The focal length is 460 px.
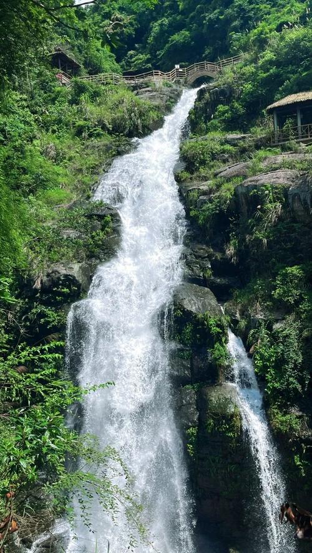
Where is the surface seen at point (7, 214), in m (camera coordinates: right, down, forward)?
(-2.47, -1.03, 7.59)

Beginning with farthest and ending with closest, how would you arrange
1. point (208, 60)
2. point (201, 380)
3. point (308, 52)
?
point (208, 60) → point (308, 52) → point (201, 380)

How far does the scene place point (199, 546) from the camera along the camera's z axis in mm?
11797

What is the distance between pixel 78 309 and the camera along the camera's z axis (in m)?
16.4

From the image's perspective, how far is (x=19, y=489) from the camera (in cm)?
620

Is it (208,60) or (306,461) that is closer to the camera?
(306,461)

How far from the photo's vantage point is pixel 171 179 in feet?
76.2

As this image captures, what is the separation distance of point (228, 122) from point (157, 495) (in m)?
21.8

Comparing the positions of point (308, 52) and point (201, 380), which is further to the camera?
point (308, 52)

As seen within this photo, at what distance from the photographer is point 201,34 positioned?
41.6 metres

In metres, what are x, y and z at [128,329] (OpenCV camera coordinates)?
(-0.94, 1.82, 15.78)

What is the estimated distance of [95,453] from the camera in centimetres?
743

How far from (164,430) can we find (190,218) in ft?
31.7

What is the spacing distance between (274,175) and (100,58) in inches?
1123

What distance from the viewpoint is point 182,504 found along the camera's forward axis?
12258 mm

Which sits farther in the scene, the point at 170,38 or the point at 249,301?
the point at 170,38

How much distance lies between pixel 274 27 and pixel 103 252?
2455cm

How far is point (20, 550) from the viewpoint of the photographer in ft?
36.8

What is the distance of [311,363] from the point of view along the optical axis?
1273cm

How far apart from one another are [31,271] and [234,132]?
15.1 m

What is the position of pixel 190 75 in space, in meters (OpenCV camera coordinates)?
(2.84, -16.54, 37.53)

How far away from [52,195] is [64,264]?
6859 millimetres

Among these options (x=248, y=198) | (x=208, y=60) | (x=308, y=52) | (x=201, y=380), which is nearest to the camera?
(x=201, y=380)
